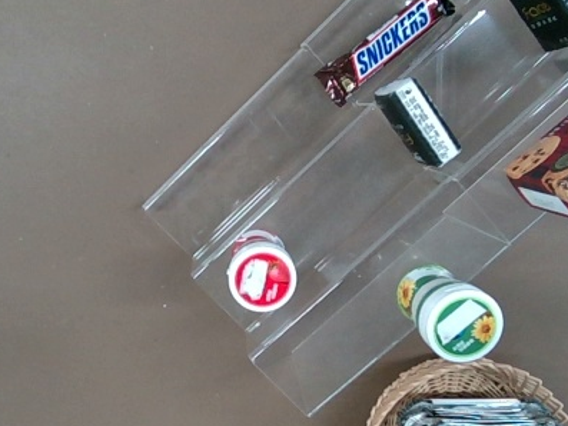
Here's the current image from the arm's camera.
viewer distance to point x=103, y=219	57.7 cm
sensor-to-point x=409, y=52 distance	56.0 cm
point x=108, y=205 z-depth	57.5 cm
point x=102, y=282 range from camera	58.7 cm
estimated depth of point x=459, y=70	58.1 cm
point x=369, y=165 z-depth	59.3 cm
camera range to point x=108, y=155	56.7 cm
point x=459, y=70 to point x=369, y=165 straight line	12.3 cm
